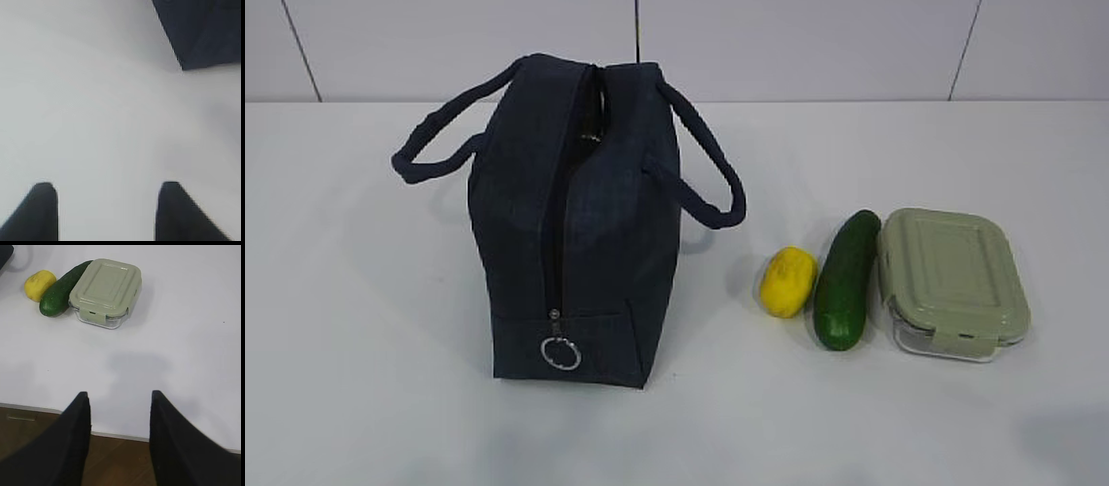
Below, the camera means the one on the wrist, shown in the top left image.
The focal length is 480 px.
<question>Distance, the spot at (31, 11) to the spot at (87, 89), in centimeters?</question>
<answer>Around 10.6 cm</answer>
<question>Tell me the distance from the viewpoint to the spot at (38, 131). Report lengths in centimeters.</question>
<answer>Around 38.0 cm</answer>
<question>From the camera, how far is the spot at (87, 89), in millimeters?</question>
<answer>Around 405 mm</answer>
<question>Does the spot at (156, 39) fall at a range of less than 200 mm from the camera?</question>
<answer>No</answer>
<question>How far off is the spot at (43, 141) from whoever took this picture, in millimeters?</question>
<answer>Around 375 mm</answer>
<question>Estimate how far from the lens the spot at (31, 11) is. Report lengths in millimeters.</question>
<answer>Around 450 mm</answer>
